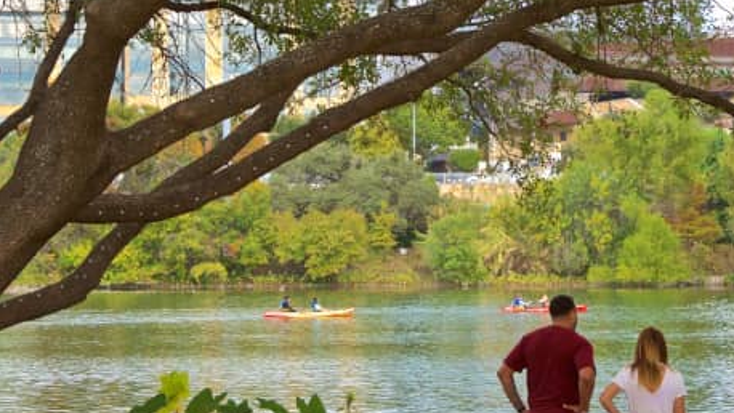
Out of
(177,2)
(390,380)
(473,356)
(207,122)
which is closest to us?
(207,122)

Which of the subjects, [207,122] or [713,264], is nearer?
[207,122]

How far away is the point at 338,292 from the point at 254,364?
1436 inches

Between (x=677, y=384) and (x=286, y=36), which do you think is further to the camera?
(x=286, y=36)

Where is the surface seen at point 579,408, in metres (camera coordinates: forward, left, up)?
(8.80, -1.21, -1.16)

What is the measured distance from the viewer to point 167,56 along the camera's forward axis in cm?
1096

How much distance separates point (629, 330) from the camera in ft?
123

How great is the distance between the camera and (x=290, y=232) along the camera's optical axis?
68255 mm

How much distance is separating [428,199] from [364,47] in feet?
208

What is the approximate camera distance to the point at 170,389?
34.9ft

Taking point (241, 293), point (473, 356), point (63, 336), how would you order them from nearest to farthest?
point (473, 356) → point (63, 336) → point (241, 293)

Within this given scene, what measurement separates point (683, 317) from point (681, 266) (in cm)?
2224

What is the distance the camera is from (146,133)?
6.97m

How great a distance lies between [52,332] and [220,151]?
3296cm

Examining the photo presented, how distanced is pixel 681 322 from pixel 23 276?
25252 millimetres

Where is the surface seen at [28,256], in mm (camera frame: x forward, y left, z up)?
(6884, 1552, -232)

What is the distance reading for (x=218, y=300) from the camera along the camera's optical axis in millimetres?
58811

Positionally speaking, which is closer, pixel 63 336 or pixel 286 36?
pixel 286 36

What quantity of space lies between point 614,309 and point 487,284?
756 inches

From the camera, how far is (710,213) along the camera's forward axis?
66.6 meters

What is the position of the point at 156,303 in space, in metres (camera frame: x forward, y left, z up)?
(55.45, 7.73, -3.56)

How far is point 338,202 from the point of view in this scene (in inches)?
2745

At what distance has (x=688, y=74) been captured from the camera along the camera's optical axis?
10503mm
